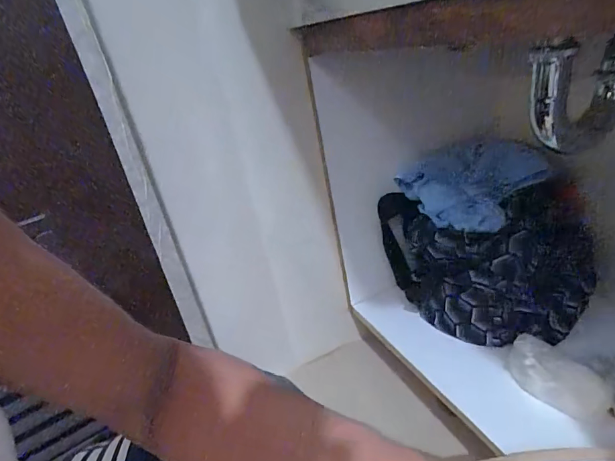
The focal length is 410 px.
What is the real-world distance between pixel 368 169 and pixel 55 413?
59.7cm

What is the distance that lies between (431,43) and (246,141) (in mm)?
386

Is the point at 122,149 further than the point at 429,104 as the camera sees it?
No

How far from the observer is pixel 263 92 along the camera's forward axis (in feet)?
2.034

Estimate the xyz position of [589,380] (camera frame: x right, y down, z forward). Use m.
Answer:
(0.375, 0.199, 0.546)

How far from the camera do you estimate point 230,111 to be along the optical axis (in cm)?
66.8

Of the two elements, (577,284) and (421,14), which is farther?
(577,284)

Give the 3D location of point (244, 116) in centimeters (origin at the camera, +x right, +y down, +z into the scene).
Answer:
(-10.2, -18.5, 66.8)

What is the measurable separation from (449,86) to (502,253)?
0.923ft

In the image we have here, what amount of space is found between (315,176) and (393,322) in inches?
12.64

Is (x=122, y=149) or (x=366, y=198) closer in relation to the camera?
(x=122, y=149)

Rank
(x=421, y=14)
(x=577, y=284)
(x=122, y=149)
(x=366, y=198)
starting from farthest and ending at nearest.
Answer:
(x=366, y=198) > (x=577, y=284) > (x=122, y=149) > (x=421, y=14)

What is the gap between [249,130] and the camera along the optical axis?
0.683 m

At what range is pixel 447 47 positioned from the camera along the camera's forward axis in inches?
15.84

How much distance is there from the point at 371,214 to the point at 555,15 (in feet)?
1.810

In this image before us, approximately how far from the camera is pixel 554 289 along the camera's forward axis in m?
0.628

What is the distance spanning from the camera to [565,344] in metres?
0.652

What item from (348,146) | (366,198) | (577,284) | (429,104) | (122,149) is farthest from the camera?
(366,198)

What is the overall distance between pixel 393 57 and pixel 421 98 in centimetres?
9.6

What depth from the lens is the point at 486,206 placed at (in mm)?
648

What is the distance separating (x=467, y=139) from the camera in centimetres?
61.0

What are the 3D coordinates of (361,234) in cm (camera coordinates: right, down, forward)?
(11.6, 0.9, 88.1)

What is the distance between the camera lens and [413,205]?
2.420 ft
